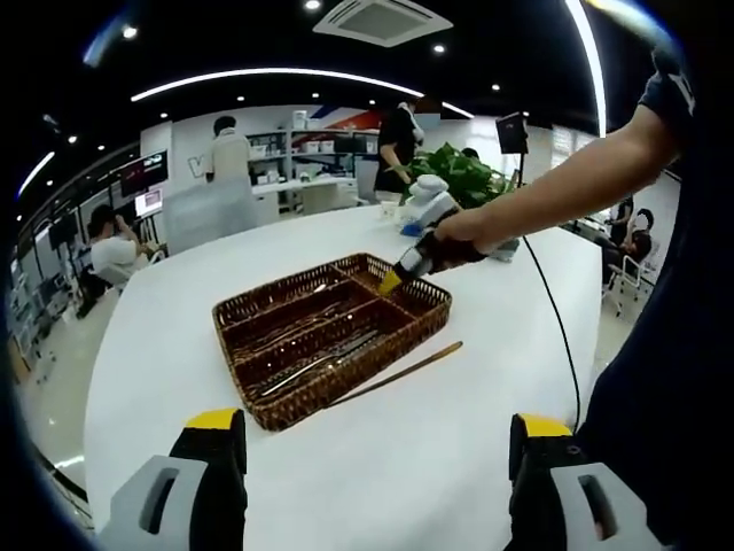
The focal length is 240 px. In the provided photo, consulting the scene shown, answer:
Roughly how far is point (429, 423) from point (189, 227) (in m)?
1.092

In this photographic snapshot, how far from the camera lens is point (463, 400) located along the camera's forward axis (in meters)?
0.281

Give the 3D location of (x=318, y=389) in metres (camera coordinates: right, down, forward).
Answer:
(-0.069, 0.106, 0.251)

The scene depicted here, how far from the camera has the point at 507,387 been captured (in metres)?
0.291

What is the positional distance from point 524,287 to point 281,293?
1.853ft

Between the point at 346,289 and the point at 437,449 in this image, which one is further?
the point at 346,289

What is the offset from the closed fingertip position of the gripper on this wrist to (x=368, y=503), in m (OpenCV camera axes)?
(-0.009, 0.151, 0.046)

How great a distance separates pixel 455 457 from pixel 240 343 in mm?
343

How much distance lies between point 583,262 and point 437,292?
2.717ft

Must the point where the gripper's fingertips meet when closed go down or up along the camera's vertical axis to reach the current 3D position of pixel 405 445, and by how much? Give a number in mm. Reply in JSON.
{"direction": "down", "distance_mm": 116}

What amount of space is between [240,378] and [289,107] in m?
4.493

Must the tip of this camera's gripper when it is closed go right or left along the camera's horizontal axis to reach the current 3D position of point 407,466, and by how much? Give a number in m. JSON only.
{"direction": "right", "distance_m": 0.031}

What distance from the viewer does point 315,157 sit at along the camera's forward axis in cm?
335.5

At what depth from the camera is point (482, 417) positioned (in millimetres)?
256

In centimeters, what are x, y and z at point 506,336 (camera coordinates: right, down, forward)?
(22.2, 7.4, 38.3)

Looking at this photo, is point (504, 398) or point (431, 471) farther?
point (504, 398)

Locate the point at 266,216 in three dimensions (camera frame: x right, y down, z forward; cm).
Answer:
(-114.9, -79.4, 217.4)

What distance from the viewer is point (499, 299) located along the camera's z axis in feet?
1.597

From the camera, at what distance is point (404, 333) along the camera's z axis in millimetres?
330

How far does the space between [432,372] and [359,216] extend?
0.859 m

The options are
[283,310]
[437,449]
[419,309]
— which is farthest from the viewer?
[419,309]

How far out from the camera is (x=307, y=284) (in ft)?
1.562

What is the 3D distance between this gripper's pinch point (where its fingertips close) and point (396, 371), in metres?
0.209

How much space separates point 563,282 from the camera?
1.870ft

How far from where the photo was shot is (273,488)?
0.171m

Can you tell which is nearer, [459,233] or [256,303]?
[459,233]

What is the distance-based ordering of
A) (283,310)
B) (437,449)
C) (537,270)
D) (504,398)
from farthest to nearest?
1. (537,270)
2. (283,310)
3. (504,398)
4. (437,449)
